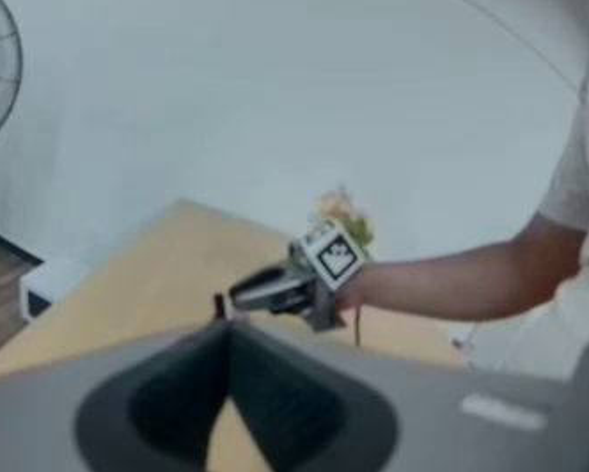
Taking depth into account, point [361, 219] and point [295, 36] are 88 cm apart.
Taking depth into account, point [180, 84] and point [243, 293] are 100 cm apart.
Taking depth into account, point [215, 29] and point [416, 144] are 103 cm apart.
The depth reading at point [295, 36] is 94 cm.
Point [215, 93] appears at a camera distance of 98 cm.
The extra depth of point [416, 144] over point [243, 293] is 80 cm.
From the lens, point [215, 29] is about 88 cm away.
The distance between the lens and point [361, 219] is 58 cm.
